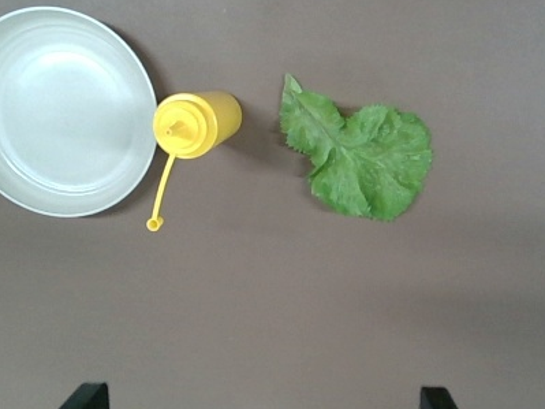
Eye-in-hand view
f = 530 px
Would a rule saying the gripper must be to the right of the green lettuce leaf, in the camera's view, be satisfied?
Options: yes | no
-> no
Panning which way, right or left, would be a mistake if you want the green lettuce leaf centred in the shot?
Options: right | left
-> left
